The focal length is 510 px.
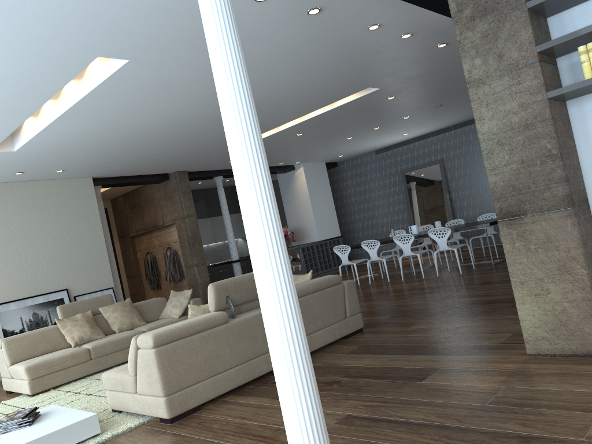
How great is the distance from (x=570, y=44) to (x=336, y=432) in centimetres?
291

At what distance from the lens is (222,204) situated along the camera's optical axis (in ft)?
38.6

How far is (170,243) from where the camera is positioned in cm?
1114

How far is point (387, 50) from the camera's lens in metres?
5.67

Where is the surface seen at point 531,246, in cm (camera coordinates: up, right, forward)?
(-17, 164, 357)

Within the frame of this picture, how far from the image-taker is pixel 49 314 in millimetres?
8201

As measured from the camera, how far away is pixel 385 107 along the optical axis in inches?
340

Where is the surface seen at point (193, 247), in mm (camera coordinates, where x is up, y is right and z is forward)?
(-513, -2092, 10452)

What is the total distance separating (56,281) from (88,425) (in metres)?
5.15

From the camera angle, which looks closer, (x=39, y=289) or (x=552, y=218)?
(x=552, y=218)

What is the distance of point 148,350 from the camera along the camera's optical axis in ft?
13.0

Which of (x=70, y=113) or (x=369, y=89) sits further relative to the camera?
(x=369, y=89)

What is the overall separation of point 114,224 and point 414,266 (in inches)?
282

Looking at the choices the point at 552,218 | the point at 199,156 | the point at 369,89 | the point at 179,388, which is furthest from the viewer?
the point at 199,156

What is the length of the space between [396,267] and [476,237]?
2.36 m

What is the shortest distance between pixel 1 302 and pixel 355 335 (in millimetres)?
5600

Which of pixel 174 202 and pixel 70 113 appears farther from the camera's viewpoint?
pixel 174 202

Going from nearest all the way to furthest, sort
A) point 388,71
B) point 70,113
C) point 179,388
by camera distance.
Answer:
point 179,388 → point 70,113 → point 388,71

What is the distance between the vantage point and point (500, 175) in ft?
12.0

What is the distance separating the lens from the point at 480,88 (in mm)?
3677

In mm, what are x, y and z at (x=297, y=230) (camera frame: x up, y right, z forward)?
(-224, 39, 13701)

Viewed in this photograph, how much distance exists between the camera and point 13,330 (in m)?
7.78

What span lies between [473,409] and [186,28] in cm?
343
